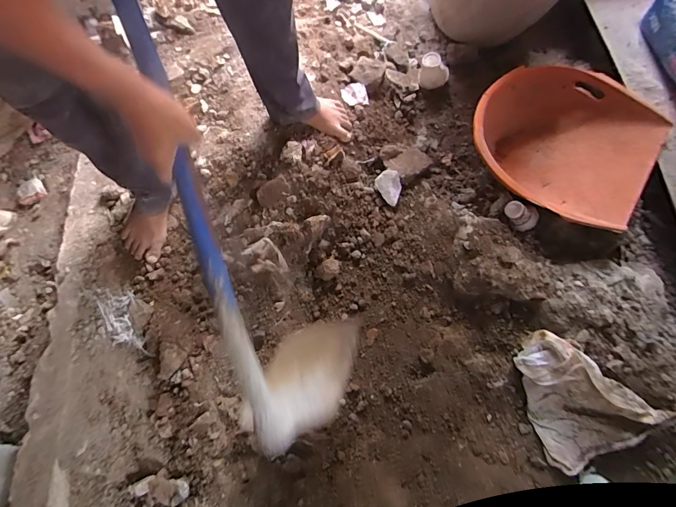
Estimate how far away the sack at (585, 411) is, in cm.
78.1
